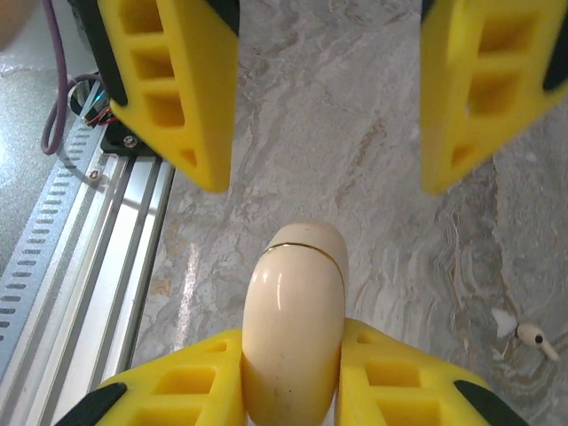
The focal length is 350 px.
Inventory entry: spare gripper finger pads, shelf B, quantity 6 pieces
(1) What's the distance to the spot at (226, 256) from the camera position, in cm?
Solution: 31.0 centimeters.
(2) From where this photo was taken, how far away is the marble table located at (373, 133), in cm?
Solution: 37.3 centimeters.
(3) In terms of distance from the camera, does the spot at (308, 310) exceed the spot at (350, 113)?
Solution: No.
(4) In this picture, how far from the camera is the point located at (295, 320), in cm?
Solution: 7.0 centimeters.
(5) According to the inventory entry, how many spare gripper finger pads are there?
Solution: The entry lists 6 pieces.
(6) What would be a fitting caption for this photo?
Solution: A robotic gripper holds a smooth, rounded object above a marbled surface.
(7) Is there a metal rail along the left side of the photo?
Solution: Yes, a metal rail runs along the left side.
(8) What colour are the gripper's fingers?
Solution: The gripper's fingers are mostly yellow.
